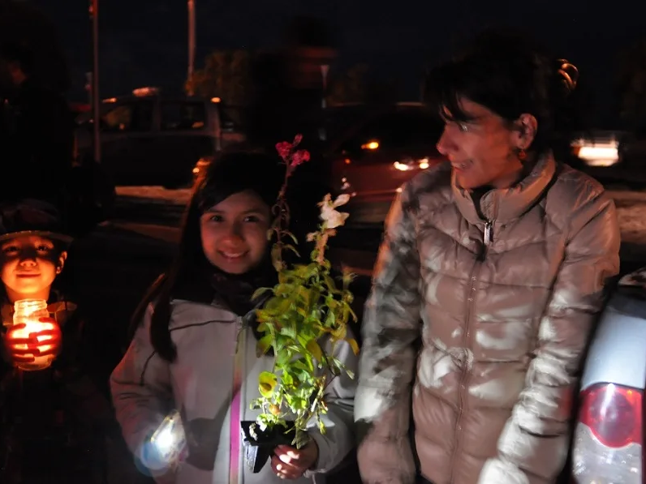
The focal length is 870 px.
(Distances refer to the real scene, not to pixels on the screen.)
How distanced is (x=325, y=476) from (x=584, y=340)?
36.4 inches

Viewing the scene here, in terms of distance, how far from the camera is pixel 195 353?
2.58m

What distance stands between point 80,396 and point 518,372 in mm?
1750

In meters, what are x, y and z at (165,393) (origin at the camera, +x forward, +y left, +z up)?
(2.69, 0.49, -0.47)

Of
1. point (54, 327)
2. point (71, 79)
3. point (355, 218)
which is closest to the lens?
point (54, 327)

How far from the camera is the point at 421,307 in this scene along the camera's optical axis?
2493mm

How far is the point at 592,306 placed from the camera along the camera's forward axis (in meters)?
2.20

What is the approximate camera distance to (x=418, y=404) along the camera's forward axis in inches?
98.8

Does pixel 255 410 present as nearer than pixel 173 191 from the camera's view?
Yes

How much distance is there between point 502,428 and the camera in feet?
7.65

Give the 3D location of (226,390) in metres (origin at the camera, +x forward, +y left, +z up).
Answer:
(2.55, 0.28, -0.44)

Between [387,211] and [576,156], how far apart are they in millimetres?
8600

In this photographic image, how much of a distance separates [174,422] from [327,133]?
7.77 meters

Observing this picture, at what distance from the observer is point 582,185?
7.49 feet

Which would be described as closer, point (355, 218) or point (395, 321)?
point (395, 321)

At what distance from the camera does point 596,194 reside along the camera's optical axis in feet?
7.40

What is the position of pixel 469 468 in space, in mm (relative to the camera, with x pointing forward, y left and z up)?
(2394, -404, -625)

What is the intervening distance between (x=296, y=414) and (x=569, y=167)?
1.02 m

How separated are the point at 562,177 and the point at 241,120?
2.72 metres

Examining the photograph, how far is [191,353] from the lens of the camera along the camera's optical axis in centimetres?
258

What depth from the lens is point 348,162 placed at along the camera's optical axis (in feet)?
35.1

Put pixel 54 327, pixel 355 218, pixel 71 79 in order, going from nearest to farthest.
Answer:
pixel 54 327 → pixel 355 218 → pixel 71 79

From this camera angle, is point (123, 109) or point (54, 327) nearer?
point (54, 327)
